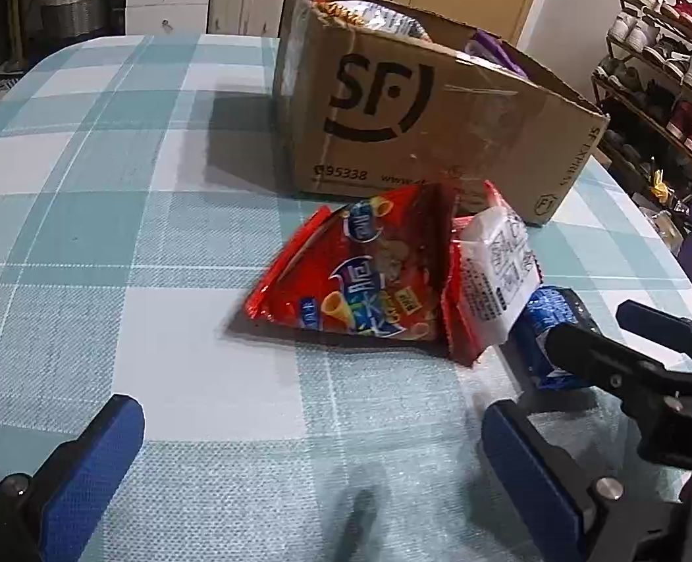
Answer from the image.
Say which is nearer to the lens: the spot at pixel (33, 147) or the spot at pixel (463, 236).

the spot at pixel (463, 236)

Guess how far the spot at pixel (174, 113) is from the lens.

27.6 centimeters

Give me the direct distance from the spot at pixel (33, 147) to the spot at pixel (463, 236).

28.9 centimeters

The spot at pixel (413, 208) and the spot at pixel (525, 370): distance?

11.0 centimeters

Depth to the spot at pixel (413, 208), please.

14.8 centimeters

